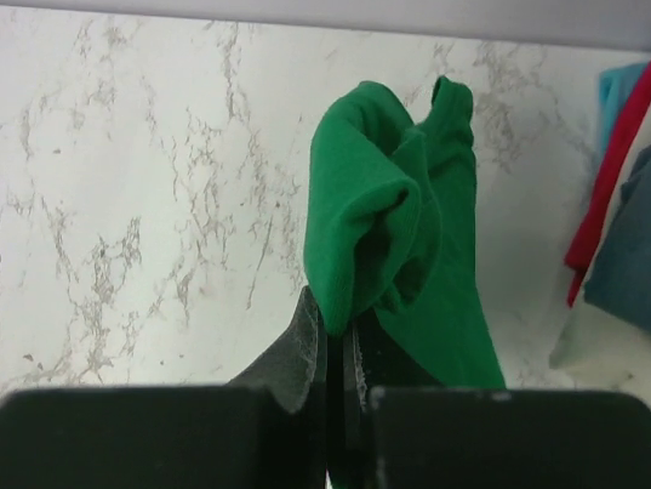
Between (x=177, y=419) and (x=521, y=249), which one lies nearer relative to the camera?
(x=177, y=419)

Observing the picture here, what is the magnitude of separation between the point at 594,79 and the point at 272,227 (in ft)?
0.95

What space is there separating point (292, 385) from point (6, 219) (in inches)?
23.85

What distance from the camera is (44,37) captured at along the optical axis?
0.58 metres

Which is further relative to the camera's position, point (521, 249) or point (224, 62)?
point (224, 62)

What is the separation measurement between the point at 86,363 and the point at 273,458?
1.671 feet

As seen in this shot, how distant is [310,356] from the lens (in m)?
0.09

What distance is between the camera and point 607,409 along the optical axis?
0.106 ft

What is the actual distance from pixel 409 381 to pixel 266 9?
0.45 m

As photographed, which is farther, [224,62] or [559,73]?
[224,62]

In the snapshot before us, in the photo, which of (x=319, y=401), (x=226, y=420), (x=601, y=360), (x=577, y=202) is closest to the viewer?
(x=226, y=420)

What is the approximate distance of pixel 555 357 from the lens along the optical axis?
0.883ft

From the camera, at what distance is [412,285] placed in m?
0.14

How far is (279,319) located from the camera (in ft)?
1.36

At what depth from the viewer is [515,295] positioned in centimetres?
34.7

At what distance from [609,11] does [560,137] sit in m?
0.09

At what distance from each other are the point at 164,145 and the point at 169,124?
2.2cm

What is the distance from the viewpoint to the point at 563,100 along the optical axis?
35.4cm

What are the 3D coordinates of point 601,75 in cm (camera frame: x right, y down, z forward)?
(19.9, -12.1, 32.8)

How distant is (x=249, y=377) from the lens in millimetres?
82

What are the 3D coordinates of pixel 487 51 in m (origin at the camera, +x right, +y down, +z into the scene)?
(0.134, -0.159, 0.381)

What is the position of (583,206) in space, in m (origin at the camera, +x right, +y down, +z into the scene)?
(0.190, -0.028, 0.339)

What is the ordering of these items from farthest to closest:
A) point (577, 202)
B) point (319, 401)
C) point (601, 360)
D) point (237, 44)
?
point (237, 44)
point (577, 202)
point (601, 360)
point (319, 401)
